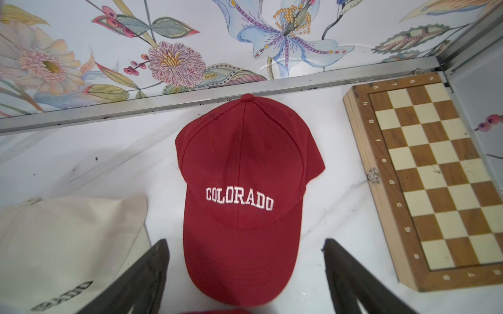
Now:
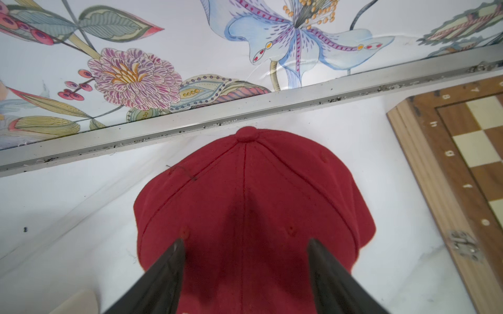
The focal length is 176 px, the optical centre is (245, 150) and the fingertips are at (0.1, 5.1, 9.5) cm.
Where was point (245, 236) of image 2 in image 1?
[242, 147]
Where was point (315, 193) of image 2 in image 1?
[281, 129]
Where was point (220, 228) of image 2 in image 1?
[229, 142]
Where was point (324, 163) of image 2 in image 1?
[290, 117]
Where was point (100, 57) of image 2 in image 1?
[157, 47]
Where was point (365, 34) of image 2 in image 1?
[333, 43]
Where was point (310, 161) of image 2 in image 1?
[282, 114]
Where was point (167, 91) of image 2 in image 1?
[194, 74]
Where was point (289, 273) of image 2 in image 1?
[264, 165]
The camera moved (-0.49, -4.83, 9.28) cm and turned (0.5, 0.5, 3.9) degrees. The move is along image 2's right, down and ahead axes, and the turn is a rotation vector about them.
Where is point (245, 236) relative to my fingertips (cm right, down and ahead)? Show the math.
Match in image 1: (242, 147)
Lens distortion: small
With the camera's turn undone = (242, 147) rotated by (-0.5, -0.5, -3.9) degrees = (240, 149)
Shift in y = 149 - 236 = -87 px
Pixels from centre = 149 - 150 = -1 px
Depth = (focal length * move down - pixels from centre * move ahead) / shift = (176 * (-4.83) - (-1) * 9.28) / (-87) = (-850.08 - (-9.28)) / (-87) = -840.8 / (-87) = 9.7 cm
Right of the camera ~ 0.0 cm
Down from the camera ~ 4.4 cm
Offset = (right, down, depth) - fingertips = (0.0, 4.4, 9.7) - (0.1, 5.1, 9.5) = (-0.1, -0.7, 0.2) cm
Would closing now pinch that exact spot? yes
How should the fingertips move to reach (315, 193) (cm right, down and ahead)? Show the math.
Match in image 1: (281, 129)
Lens distortion: small, but non-square pixels can throw off triangulation
Depth ~ 10.3 cm
Right of the camera = (x - centre x) * depth / focal length = (315 - 245) * 10.3 / 176 = 4.1 cm
Down from the camera = (y - centre y) * depth / focal length = (193 - 150) * 10.3 / 176 = 2.5 cm
Offset = (right, down, depth) - fingertips = (4.1, 2.5, 10.3) - (0.1, 5.1, 9.5) = (4.0, -2.6, 0.8) cm
Would closing now pinch that exact spot? no
